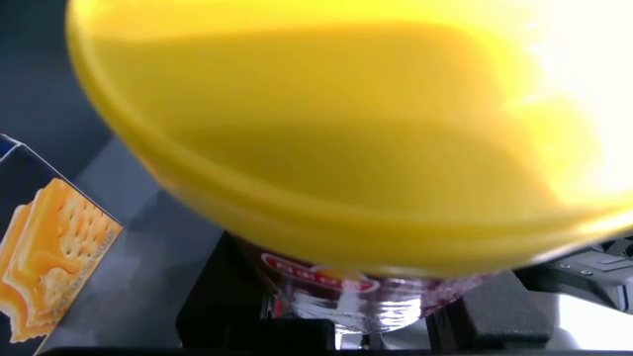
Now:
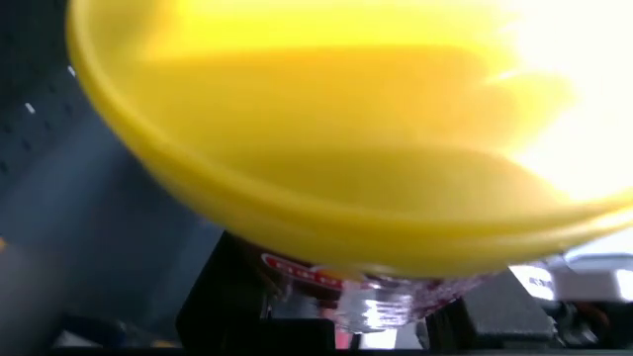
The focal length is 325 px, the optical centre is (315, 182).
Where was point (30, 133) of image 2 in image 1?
out of view
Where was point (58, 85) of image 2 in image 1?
out of view
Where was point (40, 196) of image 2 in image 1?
out of view
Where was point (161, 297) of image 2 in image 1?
[95, 171]
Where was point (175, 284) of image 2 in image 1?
[111, 160]
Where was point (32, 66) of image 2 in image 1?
out of view
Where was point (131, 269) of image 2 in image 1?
[63, 142]
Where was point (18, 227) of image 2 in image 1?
out of view
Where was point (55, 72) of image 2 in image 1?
out of view
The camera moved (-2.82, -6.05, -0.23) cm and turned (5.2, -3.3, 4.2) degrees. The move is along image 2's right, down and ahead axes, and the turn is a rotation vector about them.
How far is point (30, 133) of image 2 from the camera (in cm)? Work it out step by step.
Match in image 1: out of view, so can't triangulate
Depth ~ 28.0 cm
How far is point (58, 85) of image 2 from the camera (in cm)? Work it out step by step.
Match in image 1: out of view, so can't triangulate
Depth ~ 29.5 cm
